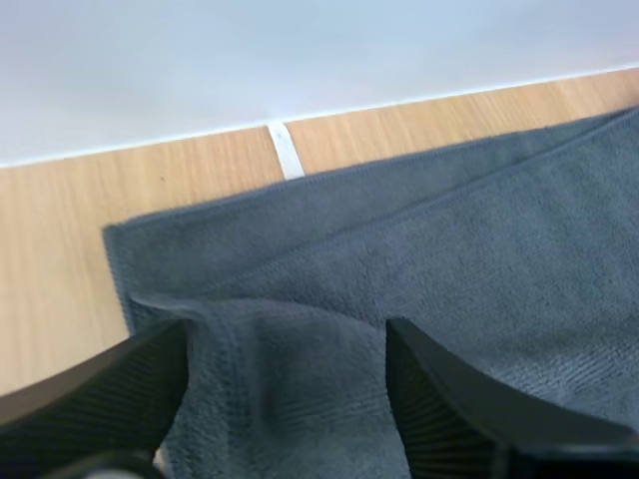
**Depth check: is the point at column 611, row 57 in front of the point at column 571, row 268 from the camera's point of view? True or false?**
False.

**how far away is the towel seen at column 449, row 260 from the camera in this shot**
199 mm.

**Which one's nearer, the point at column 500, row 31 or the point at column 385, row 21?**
The point at column 385, row 21.

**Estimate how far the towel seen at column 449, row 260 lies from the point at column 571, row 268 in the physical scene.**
75 mm.

